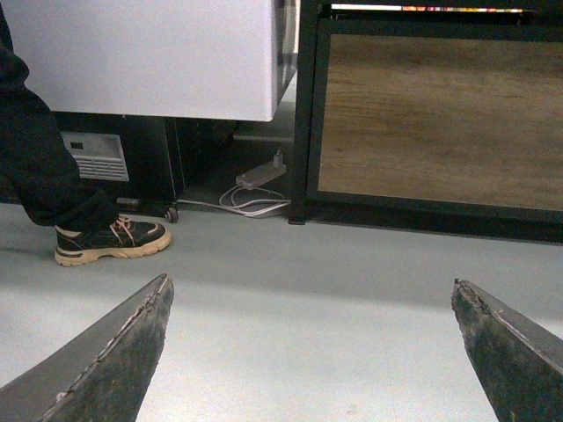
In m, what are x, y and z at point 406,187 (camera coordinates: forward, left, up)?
(0.966, -0.348, 0.074)

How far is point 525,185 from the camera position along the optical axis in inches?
36.22

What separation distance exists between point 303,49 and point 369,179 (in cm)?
37.7

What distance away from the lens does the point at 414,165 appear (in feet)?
3.045

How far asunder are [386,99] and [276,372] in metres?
0.666

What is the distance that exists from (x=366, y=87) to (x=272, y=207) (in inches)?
18.58

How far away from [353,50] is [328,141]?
224mm

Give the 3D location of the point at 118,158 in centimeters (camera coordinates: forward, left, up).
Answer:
(106.6, 49.6, 17.0)

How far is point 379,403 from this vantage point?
2.040 ft

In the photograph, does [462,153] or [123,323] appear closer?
[123,323]

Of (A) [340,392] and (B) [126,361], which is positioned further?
(A) [340,392]

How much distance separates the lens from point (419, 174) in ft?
3.083

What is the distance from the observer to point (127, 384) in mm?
76

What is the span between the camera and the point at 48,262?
0.937 m

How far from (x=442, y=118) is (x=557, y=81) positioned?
0.247 meters

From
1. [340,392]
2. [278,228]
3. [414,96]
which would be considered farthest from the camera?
[278,228]

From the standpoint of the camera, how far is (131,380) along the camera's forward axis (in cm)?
7.8

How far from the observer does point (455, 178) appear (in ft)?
3.058

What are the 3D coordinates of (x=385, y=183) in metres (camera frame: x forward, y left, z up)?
(0.967, -0.290, 0.086)

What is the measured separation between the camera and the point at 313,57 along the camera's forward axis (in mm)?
827

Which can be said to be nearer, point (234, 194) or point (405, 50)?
point (405, 50)

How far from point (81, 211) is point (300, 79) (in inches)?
24.87

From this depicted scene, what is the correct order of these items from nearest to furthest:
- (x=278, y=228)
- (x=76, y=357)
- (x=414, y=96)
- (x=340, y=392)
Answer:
1. (x=76, y=357)
2. (x=340, y=392)
3. (x=414, y=96)
4. (x=278, y=228)
